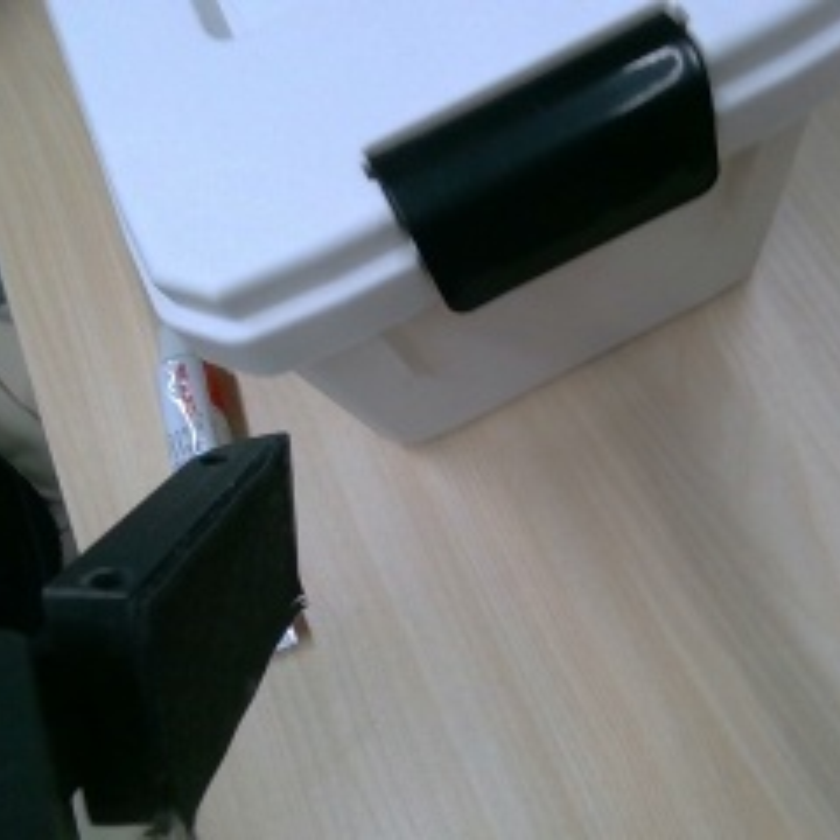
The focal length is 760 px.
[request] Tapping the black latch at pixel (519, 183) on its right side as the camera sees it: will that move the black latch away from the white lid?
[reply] no
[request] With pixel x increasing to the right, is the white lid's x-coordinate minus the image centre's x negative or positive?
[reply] negative
